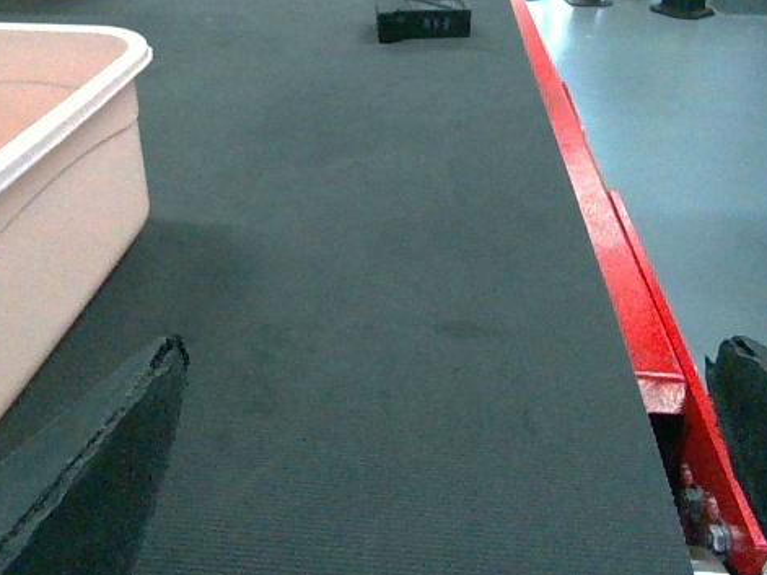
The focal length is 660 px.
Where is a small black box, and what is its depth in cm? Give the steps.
Location: (422, 20)
Edges: (375, 22), (471, 14)
Size in pixels = sqrt((471 - 375)^2 + (22 - 14)^2) = 96 px
True size ≈ 13.9 cm
Depth = focal length * true size / size in pixels = 660 * 13.9 / 96 = 95.6 cm
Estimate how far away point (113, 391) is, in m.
0.086
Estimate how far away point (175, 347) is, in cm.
10.4
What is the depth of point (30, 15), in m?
1.059
